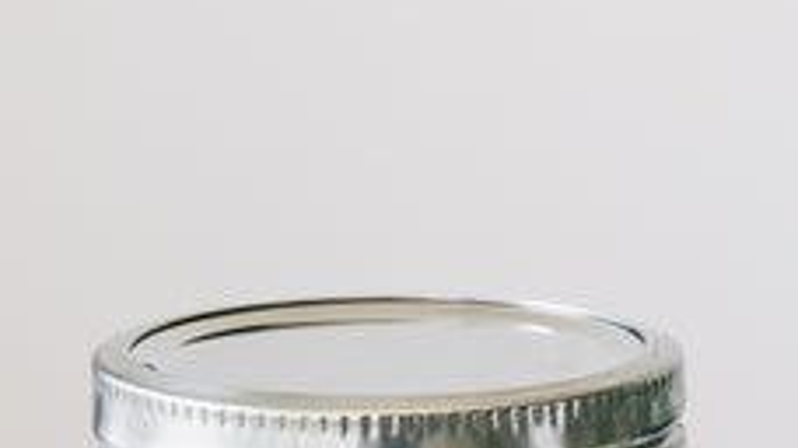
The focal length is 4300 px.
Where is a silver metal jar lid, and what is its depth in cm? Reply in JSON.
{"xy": [383, 418], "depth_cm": 63.9}
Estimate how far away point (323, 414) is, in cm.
64.0
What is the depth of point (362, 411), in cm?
63.9
